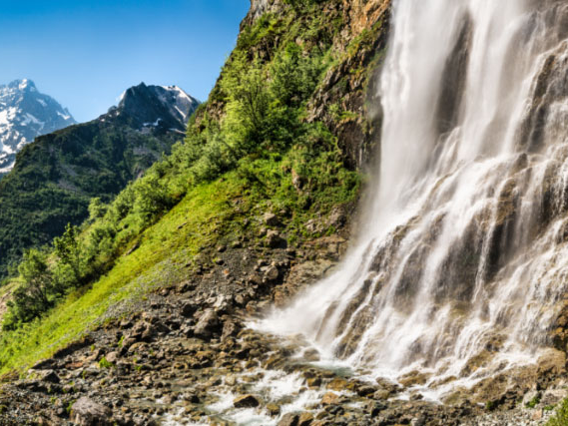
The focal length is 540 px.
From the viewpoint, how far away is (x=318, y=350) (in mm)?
25291

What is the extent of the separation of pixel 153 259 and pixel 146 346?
39.3ft

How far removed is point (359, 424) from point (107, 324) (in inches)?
708

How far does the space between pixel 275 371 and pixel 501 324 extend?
9.60m

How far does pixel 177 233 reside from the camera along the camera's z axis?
135ft

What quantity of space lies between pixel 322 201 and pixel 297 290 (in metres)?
8.98

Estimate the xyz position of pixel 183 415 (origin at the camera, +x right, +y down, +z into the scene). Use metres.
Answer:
(-3.68, 7.47, 20.19)

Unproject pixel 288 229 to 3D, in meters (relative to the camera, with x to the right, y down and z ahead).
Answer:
(0.40, 1.14, 36.85)

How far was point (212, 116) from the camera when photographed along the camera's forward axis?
66673 millimetres

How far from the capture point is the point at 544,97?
26.8 m

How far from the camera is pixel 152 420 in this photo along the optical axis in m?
19.9

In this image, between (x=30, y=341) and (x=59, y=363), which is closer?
(x=59, y=363)

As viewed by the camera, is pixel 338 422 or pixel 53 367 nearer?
pixel 338 422

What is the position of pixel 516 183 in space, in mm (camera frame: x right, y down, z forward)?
(10743, -1387, 24324)

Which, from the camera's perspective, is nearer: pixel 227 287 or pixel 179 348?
pixel 179 348

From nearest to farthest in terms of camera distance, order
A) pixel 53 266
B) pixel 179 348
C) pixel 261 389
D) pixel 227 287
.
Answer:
pixel 261 389, pixel 179 348, pixel 227 287, pixel 53 266

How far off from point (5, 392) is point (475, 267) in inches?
811

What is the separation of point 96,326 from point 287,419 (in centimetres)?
1594

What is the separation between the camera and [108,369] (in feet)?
83.0

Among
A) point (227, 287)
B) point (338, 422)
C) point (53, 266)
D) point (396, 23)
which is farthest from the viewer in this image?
point (53, 266)

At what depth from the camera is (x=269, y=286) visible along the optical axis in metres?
31.9

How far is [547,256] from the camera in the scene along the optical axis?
68.6 feet

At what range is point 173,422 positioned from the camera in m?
19.7
